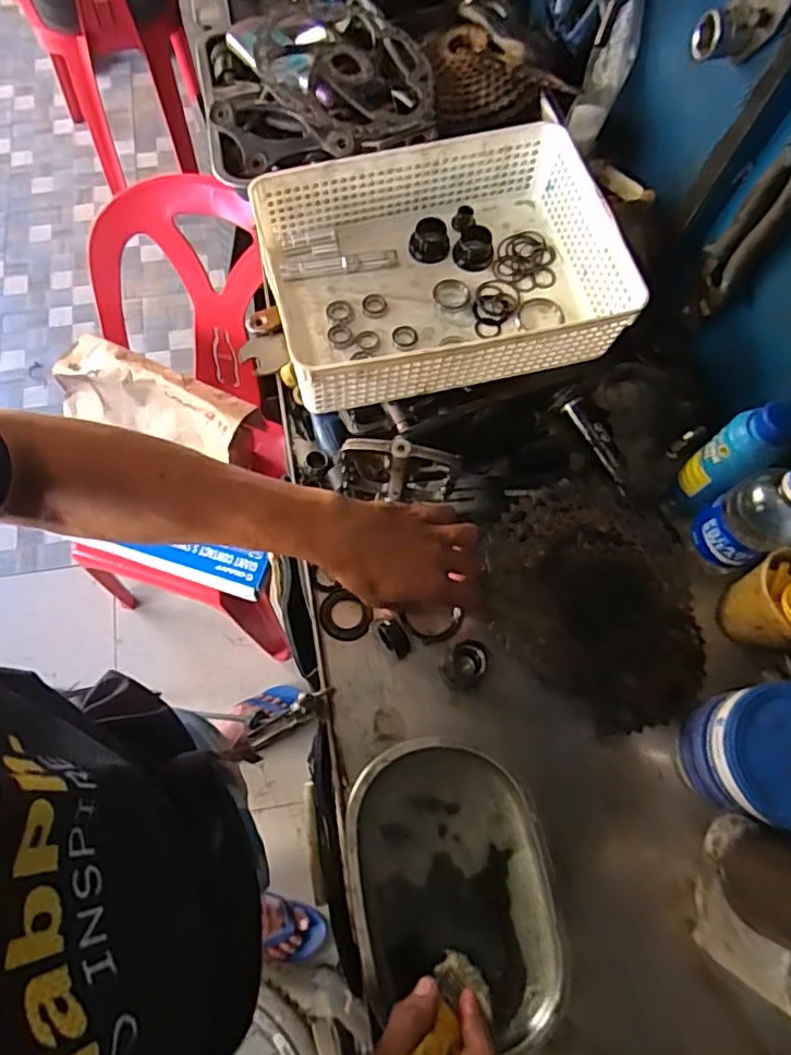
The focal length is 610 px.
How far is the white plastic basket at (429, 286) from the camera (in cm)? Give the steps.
Edge pixels: (273, 302), (622, 233)
Real size: about 35.8 cm
Apparent size = sqrt((622 - 273)^2 + (302 - 233)^2) = 356 px
Depth = focal length * real size / apparent size = 610 * 35.8 / 356 = 61.3 cm
